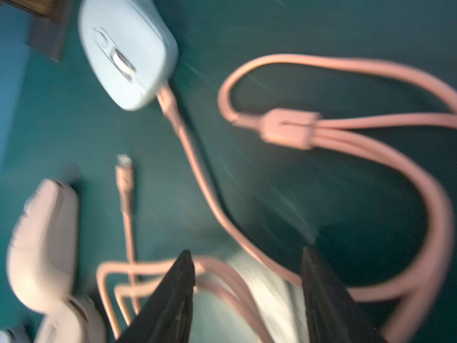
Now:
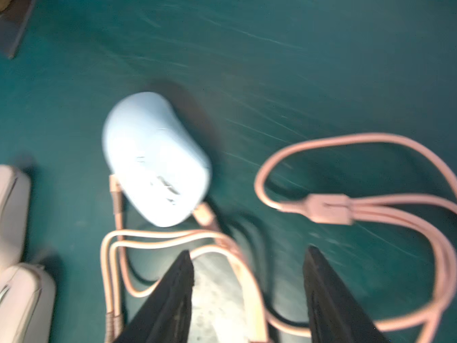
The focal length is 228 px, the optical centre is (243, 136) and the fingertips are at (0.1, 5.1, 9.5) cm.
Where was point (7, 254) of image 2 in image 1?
[58, 282]
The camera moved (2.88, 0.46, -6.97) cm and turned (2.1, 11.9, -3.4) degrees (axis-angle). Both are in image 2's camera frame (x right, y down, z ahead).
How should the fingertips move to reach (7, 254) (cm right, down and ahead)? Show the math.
In image 1: (58, 282)
Lens distortion: small
Corrected for the turn = (58, 282) rotated by (-2.1, -11.9, 3.4) degrees = (-58, 316)
Parallax in x = -58 - 7 = -65 px
Pixels from centre = -58 - 243 = -301 px
Depth = (focal length × move right - pixels from centre × move ahead) / parallax = (228 × 2.88 - (-301) × (-6.97)) / (-65) = (656.64 - 2097.97) / (-65) = -1441.33 / (-65) = 22.2 cm
Right of the camera ≈ -22.9 cm
Down from the camera ≈ 10.8 cm
Offset = (right, down, depth) - fingertips = (-22.9, 10.8, 22.2) - (0.1, 5.1, 9.5) = (-23.0, 5.7, 12.7) cm
Between the fingers? no
